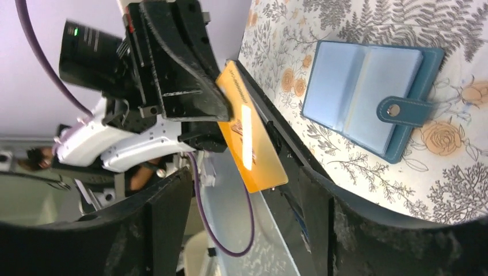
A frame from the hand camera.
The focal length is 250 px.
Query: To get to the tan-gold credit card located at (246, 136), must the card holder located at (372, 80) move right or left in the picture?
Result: left
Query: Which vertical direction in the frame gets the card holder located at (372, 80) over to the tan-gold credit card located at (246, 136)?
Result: down
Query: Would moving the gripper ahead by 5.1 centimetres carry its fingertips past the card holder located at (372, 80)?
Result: no
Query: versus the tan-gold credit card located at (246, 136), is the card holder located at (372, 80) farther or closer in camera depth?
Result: farther
